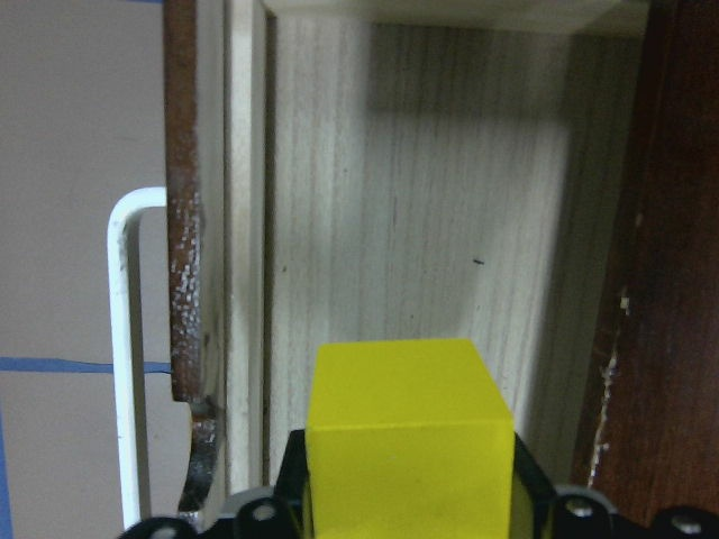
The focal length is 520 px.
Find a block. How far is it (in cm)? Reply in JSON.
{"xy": [410, 431], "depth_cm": 12.4}
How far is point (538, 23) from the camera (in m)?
0.204
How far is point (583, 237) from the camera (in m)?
0.235
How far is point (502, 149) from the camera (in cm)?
22.4
